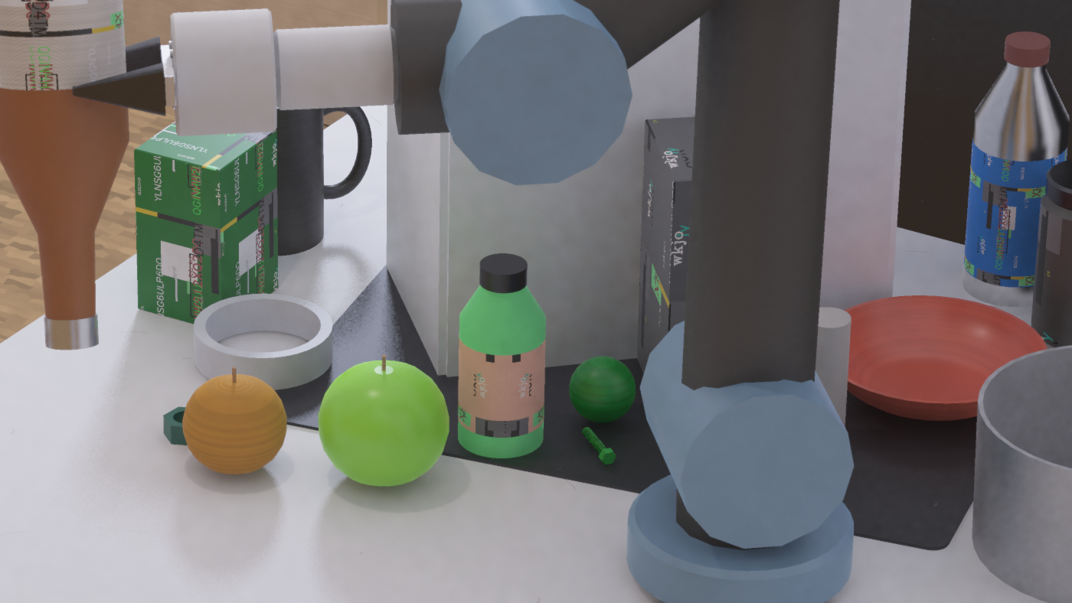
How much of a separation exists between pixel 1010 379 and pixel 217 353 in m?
0.520

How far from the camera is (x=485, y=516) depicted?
8.989ft

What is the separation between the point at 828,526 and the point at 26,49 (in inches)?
23.08

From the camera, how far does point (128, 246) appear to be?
188.75 inches

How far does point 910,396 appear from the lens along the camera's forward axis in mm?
2875

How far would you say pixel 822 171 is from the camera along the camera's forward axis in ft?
8.350

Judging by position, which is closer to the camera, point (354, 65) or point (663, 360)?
point (354, 65)

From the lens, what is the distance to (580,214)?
2.864 m

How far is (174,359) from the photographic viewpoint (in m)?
2.915

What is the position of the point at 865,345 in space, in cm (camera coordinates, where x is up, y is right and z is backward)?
(-2.9, 21.8, -291.7)

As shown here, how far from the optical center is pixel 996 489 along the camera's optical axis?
2662mm

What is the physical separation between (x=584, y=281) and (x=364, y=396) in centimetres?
22.1

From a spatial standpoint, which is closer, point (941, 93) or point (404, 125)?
point (404, 125)

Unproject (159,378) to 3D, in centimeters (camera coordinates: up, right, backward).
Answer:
(-5.0, -24.6, -289.1)

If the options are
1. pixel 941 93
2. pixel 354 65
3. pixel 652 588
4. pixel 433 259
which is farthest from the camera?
pixel 941 93

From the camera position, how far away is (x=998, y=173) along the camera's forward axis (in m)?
2.963

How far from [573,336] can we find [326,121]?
219.2 centimetres
